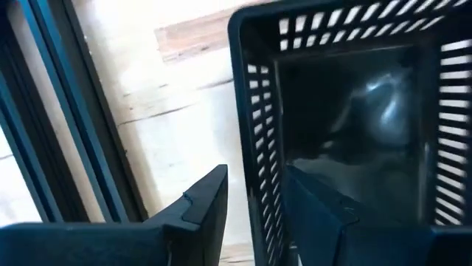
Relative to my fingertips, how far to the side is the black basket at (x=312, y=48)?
For the black basket at (x=312, y=48): 32 mm to the right.
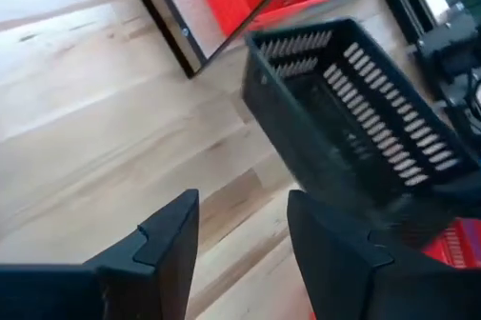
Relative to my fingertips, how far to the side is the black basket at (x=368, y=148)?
For the black basket at (x=368, y=148): 107 mm to the right.
